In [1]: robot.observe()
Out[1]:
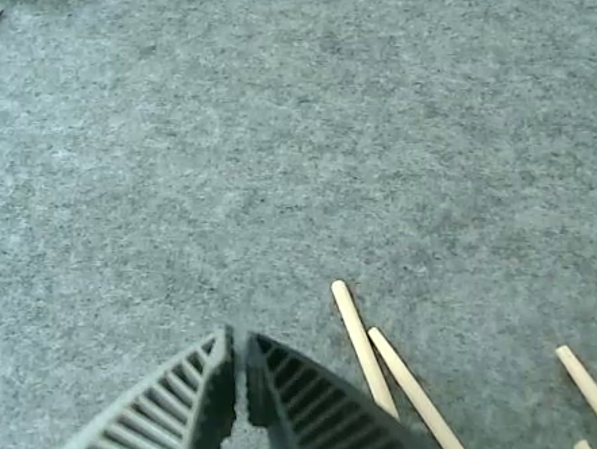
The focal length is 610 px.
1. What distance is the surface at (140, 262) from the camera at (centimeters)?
I'd say 24.3 cm.
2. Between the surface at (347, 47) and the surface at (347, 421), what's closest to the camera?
The surface at (347, 421) is closer to the camera.
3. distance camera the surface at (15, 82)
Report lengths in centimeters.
The depth is 30.3 cm.
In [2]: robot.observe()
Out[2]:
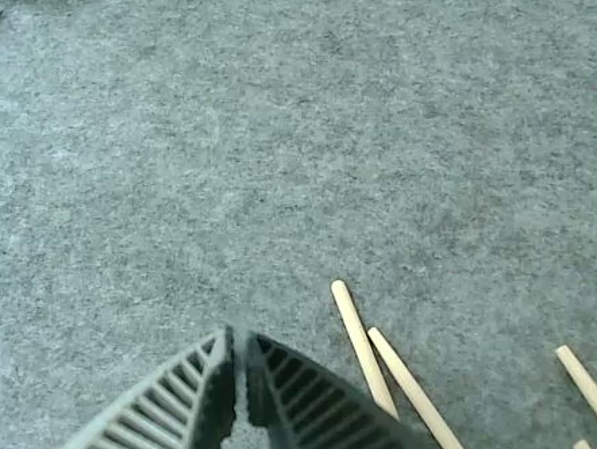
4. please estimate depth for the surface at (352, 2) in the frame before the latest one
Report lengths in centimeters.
The camera is 32.4 cm from the surface at (352, 2) in the frame before the latest one.
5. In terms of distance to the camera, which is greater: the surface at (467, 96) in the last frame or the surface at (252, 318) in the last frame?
Probably the surface at (467, 96) in the last frame.
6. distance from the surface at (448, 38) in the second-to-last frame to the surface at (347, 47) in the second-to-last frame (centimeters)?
~5.0 cm
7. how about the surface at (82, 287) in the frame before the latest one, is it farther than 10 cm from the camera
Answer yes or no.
Yes
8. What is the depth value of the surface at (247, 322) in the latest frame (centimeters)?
About 22.7 cm.
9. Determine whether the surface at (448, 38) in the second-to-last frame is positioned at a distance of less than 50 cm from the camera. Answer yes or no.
Yes
